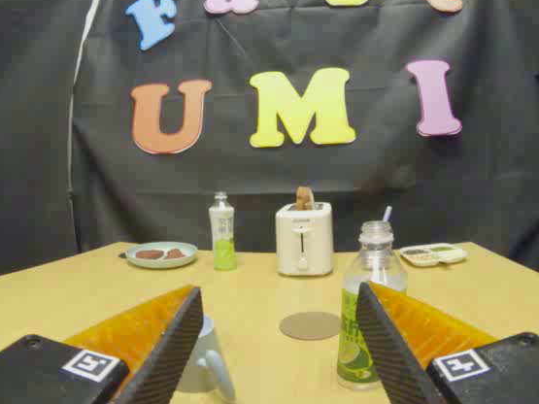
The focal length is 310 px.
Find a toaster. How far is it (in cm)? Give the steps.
Position in the image: (305, 239)
Opposite edges: (275, 241), (333, 238)
Size in pixels = √((333 - 275)² + (241 - 238)²) = 58 px
True size ≈ 12.4 cm
Depth = focal length · true size / size in pixels = 310 · 12.4 / 58 = 66.3 cm
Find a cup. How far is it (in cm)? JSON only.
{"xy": [208, 366], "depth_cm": 20.6}
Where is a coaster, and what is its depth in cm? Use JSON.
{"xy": [311, 325], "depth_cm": 41.1}
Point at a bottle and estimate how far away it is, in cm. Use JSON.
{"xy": [355, 350], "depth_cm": 23.2}
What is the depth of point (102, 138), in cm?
103.0
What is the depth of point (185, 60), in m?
1.058
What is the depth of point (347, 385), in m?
0.237
